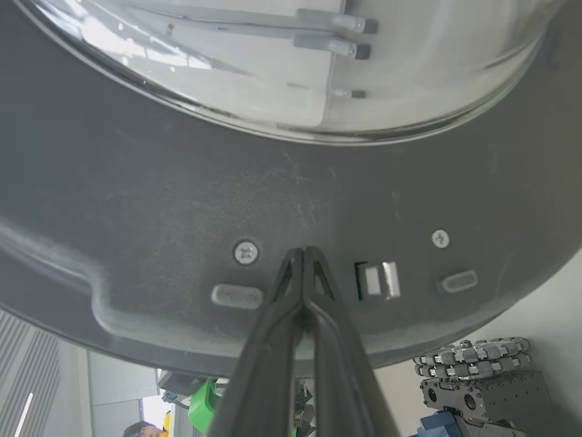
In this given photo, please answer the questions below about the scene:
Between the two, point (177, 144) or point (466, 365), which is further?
point (466, 365)

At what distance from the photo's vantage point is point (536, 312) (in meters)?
0.491

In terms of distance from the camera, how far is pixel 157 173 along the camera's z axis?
4.65 inches

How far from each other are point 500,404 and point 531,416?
0.061 metres

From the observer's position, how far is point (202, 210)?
0.117 meters

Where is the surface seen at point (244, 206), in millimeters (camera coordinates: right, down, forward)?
(-18, -5, 120)

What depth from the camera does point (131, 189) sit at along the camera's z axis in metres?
0.115

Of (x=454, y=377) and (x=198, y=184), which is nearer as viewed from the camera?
(x=198, y=184)

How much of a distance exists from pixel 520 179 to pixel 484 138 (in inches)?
1.10

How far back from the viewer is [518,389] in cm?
44.0

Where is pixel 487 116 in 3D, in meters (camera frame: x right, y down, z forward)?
(0.103, -0.053, 0.151)

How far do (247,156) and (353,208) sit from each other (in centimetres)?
5.0

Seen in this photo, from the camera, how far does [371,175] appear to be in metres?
0.135

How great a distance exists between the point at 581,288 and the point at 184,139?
1.930 feet

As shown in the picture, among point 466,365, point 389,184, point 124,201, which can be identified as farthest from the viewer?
point 466,365

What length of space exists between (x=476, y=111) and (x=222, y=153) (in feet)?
0.428

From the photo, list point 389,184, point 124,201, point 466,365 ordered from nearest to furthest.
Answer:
1. point 124,201
2. point 389,184
3. point 466,365

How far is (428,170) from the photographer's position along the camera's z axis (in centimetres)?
14.0

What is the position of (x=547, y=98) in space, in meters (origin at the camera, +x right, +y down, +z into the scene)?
(0.143, -0.067, 0.157)

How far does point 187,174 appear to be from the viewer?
4.74 inches

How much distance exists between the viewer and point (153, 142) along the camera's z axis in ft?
0.397
